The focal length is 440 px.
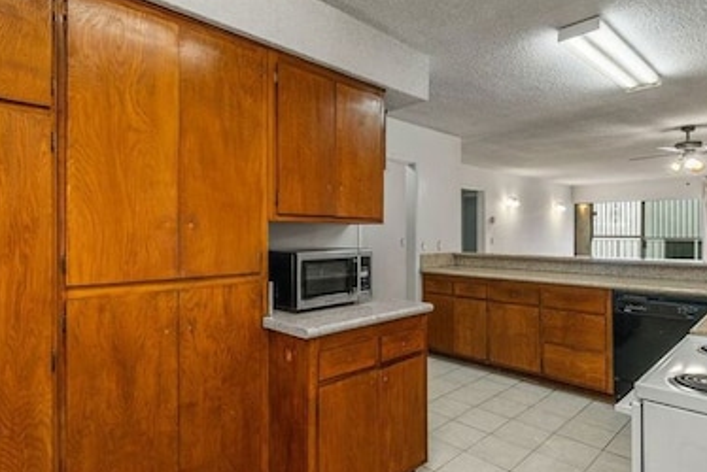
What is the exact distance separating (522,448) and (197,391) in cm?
197

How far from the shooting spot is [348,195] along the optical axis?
251 cm

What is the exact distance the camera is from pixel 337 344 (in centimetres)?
201

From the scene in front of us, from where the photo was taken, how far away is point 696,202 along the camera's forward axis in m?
8.43

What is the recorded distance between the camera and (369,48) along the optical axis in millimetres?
2482

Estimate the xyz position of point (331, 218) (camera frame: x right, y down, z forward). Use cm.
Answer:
(-10, -11, 243)

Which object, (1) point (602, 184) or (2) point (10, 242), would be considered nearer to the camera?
(2) point (10, 242)

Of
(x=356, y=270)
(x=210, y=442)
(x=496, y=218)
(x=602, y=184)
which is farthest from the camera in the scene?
(x=602, y=184)

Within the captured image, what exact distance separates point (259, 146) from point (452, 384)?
2773mm

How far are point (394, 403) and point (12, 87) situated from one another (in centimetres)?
202

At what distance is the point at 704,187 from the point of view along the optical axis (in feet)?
25.1

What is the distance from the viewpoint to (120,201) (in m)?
1.73

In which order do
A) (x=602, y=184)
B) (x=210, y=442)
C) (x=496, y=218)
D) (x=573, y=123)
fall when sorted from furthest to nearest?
(x=602, y=184)
(x=496, y=218)
(x=573, y=123)
(x=210, y=442)

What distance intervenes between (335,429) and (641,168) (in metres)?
7.80

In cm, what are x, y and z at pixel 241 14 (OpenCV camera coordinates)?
(-48, -98, 194)

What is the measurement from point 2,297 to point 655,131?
5788 millimetres

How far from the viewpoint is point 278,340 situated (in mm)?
2093

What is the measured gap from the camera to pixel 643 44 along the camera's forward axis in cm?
253

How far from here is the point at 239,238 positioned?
2067mm

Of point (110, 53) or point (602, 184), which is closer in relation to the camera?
point (110, 53)

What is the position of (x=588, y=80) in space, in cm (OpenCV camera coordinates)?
(181, -119, 316)

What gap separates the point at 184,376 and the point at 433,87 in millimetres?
2713
